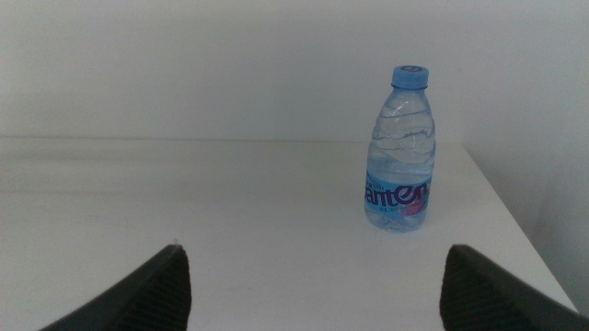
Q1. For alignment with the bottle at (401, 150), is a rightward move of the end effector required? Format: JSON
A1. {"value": true}

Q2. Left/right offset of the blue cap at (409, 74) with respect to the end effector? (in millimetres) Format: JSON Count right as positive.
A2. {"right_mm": 97}

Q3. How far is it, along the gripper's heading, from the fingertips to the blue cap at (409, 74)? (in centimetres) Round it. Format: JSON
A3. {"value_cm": 28}

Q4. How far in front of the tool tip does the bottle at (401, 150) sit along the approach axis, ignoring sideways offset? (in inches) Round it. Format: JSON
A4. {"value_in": 11}

